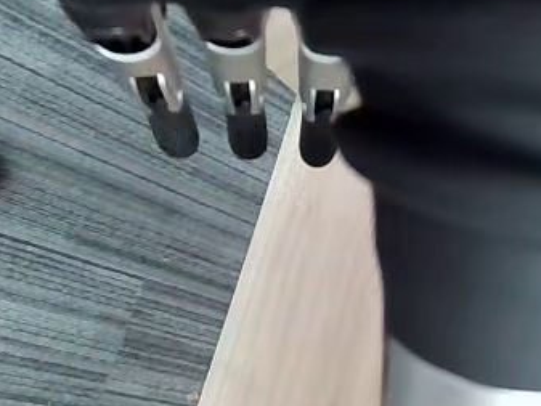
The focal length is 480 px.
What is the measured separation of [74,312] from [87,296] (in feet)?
0.072

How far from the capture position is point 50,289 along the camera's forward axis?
562 millimetres

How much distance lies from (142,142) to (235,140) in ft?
1.472

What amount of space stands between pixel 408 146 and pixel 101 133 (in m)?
0.591

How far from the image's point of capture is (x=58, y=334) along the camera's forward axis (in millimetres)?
561

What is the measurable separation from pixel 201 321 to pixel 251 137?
481mm

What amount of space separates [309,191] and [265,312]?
0.556ft

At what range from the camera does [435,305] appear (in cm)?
6.6

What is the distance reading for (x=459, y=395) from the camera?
72 mm

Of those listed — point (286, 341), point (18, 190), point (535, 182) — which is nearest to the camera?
point (535, 182)

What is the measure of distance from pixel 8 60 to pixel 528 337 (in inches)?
24.42

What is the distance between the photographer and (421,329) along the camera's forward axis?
69 millimetres

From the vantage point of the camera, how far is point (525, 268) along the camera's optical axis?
5.9cm

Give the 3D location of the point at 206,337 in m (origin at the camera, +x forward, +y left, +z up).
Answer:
(0.636, 0.084, -0.177)

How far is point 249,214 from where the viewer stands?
0.682 m

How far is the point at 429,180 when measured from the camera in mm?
60

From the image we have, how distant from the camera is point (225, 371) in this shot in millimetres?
602

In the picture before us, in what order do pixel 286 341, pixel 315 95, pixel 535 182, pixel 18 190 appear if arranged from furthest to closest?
pixel 286 341
pixel 18 190
pixel 315 95
pixel 535 182

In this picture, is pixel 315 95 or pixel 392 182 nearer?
pixel 392 182

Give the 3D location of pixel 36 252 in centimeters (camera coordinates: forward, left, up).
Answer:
(56.0, 25.6, -5.6)

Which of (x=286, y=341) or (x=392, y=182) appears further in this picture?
(x=286, y=341)

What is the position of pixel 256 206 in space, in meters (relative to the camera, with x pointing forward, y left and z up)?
(0.687, 0.020, -0.004)
